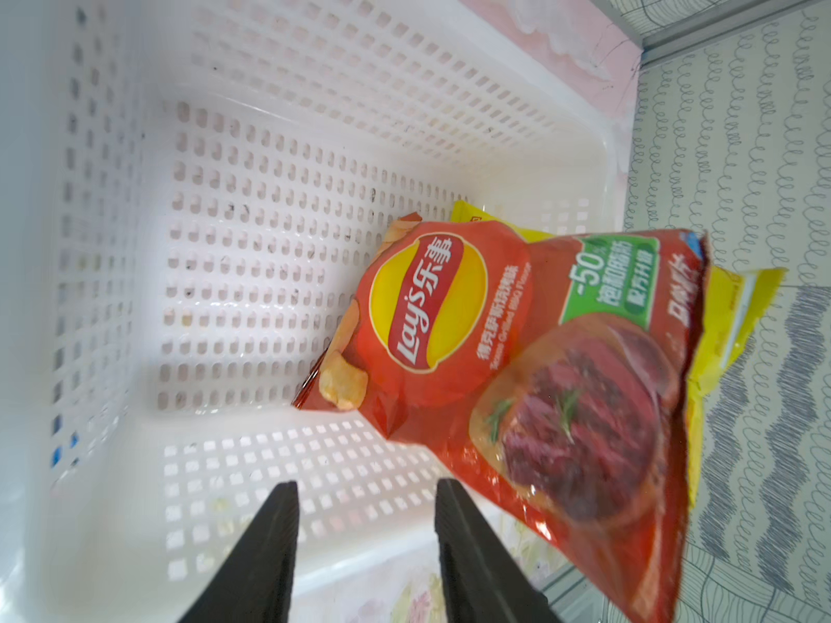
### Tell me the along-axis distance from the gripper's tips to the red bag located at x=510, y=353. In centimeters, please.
7.1 centimeters in the pointing direction.

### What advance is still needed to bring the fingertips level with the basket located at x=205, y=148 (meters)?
Something like 0.164 meters.

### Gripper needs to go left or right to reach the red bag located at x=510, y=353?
right

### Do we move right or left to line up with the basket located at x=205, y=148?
left

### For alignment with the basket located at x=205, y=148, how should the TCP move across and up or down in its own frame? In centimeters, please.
Move 9.7 centimeters left and 7.1 centimeters up.

